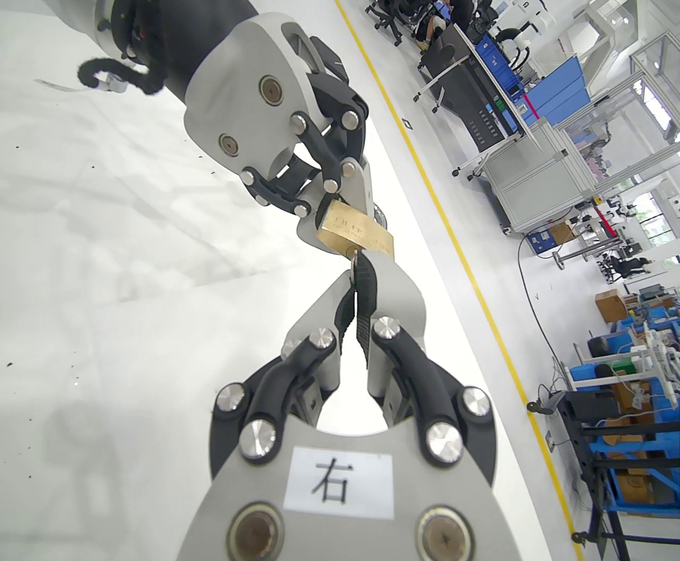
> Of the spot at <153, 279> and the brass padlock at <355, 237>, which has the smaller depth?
the brass padlock at <355, 237>
